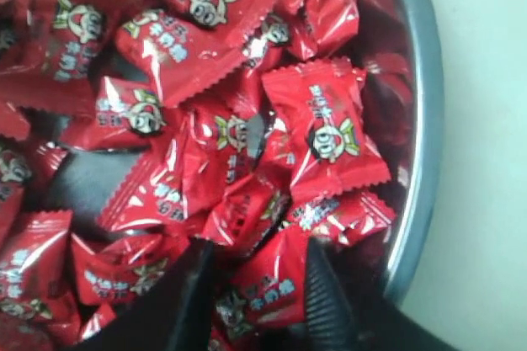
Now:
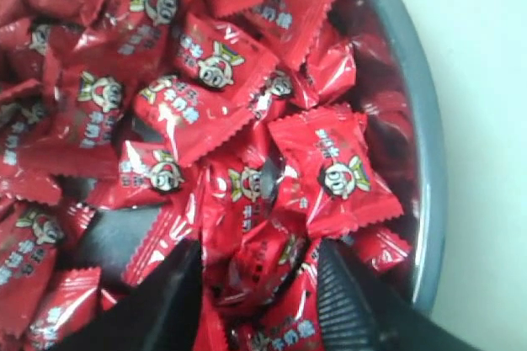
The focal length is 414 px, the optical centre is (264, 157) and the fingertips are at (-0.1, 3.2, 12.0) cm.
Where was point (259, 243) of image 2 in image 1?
[242, 197]
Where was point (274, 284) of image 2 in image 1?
[255, 239]
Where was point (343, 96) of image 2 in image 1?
[342, 48]
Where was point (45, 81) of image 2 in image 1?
[17, 2]
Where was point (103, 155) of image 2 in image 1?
[79, 90]
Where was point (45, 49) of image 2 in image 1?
out of view
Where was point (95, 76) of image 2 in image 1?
[73, 2]
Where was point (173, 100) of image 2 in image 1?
[160, 35]
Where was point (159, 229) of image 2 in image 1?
[139, 174]
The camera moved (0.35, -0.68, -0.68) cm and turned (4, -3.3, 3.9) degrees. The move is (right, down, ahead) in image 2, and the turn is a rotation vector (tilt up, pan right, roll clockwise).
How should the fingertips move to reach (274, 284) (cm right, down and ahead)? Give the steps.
In image 1: (255, 239)
Lens distortion: small
With the camera's turn undone = (255, 239) rotated by (-4, 3.3, -3.9) degrees = (286, 269)
Parallax in y = 269 - 284 = -15 px
Pixels from centre = 269 - 157 = 112 px
Depth = (focal length * move down - pixels from centre * move ahead) / parallax = (414 * (-0.68) - 112 * (-0.68)) / (-15) = (-281.52 - (-76.16)) / (-15) = -205.36 / (-15) = 13.7 cm
Right of the camera = (x - centre x) * depth / focal length = (274 - 264) * 13.7 / 414 = 0.3 cm
Down from the camera = (y - centre y) * depth / focal length = (284 - 157) * 13.7 / 414 = 4.2 cm
Offset = (right, down, depth) - fingertips = (0.3, 4.2, 13.7) - (-0.1, 3.2, 12.0) = (0.4, 1.0, 1.7) cm
Would closing now pinch that exact spot? maybe
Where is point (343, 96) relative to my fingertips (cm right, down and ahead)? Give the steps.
In image 1: (342, 48)
Lens distortion: small
With the camera's turn undone = (342, 48) rotated by (-4, 3.3, -3.9) degrees = (359, 71)
Parallax in y = 71 - 96 = -25 px
Pixels from centre = 71 - 157 = -86 px
Depth = (focal length * move down - pixels from centre * move ahead) / parallax = (414 * (-0.68) - (-86) * (-0.68)) / (-25) = (-281.52 - 58.48) / (-25) = -340 / (-25) = 13.6 cm
Right of the camera = (x - centre x) * depth / focal length = (343 - 264) * 13.6 / 414 = 2.6 cm
Down from the camera = (y - centre y) * depth / focal length = (96 - 157) * 13.6 / 414 = -2.0 cm
Offset = (right, down, depth) - fingertips = (2.6, -2.0, 13.6) - (-0.1, 3.2, 12.0) = (2.7, -5.2, 1.6) cm
Would closing now pinch that exact spot? no
